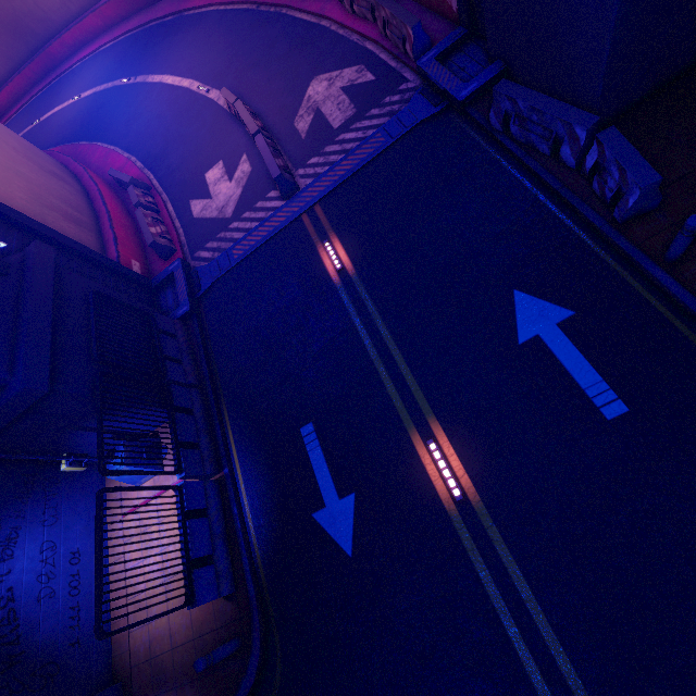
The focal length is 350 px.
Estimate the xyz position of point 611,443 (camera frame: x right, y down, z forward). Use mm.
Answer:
(4387, 1583, 5789)

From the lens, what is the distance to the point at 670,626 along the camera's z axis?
4.88 meters

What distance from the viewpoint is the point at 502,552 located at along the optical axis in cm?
598

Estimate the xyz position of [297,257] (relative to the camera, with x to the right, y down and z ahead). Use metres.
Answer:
(-1.51, -2.71, 10.39)

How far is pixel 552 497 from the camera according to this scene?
591 cm

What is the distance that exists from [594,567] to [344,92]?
14270 millimetres

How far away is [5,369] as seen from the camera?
6.98m

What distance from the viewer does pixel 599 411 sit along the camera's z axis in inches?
236

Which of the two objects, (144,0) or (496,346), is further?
(144,0)

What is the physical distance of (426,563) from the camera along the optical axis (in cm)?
643

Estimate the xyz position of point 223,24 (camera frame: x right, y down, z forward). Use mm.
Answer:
(-6463, -16792, 18062)

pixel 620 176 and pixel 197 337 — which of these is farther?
pixel 197 337

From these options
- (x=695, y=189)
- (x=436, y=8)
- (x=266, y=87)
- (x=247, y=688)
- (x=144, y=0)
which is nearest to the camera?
(x=695, y=189)

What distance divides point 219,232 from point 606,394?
40.2ft

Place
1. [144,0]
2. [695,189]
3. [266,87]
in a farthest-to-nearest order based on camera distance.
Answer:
1. [144,0]
2. [266,87]
3. [695,189]

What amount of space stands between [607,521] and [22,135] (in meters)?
44.5

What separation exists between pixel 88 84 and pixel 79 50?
7.44 metres

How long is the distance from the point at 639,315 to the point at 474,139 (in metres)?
5.81

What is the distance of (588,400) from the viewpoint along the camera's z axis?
611 cm

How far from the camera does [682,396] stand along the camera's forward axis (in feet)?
18.3

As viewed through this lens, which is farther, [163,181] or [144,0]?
[144,0]

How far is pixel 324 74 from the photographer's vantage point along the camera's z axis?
41.7 feet

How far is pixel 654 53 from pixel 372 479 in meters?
9.61
